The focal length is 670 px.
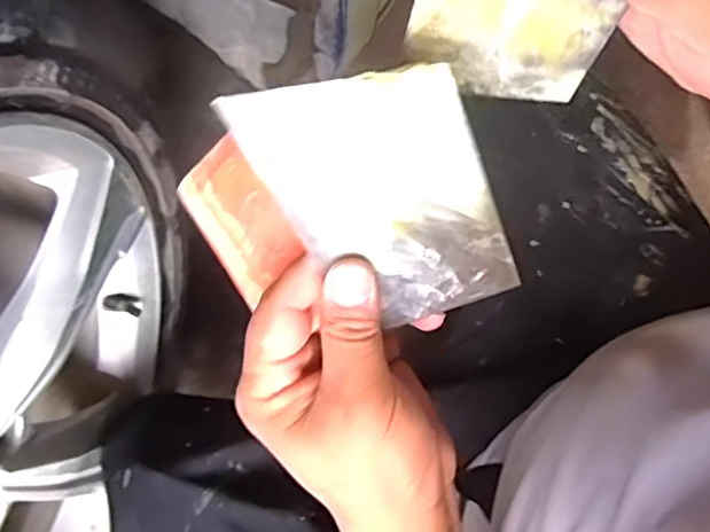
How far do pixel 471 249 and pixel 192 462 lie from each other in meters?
0.33

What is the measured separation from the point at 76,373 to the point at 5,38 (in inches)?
15.35

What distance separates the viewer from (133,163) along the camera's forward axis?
0.51m

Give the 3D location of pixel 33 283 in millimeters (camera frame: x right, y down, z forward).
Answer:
(-216, 12, 447)

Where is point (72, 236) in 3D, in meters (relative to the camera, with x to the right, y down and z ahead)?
(-0.195, -0.020, 0.461)

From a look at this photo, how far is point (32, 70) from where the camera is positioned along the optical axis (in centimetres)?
35.0

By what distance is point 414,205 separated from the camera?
0.25 metres

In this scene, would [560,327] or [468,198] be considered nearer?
[468,198]

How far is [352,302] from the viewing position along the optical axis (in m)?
0.27

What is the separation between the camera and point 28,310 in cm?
44.6

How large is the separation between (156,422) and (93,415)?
0.185ft

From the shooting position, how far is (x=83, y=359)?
63.6cm

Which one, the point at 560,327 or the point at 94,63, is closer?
the point at 94,63

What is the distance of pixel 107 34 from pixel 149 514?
0.34 meters

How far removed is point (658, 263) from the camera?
45.3cm

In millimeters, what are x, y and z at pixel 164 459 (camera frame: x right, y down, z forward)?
(-147, 149, 514)

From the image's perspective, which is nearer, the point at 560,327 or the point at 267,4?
the point at 560,327

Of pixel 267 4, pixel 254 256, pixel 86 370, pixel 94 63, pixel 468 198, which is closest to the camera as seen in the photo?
pixel 468 198

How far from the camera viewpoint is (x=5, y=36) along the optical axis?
317 mm

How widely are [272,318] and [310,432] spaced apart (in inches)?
1.91

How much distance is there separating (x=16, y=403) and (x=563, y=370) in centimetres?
38.0

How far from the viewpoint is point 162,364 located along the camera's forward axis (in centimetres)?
67.9

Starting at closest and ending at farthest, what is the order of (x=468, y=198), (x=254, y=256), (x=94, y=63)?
(x=468, y=198)
(x=254, y=256)
(x=94, y=63)
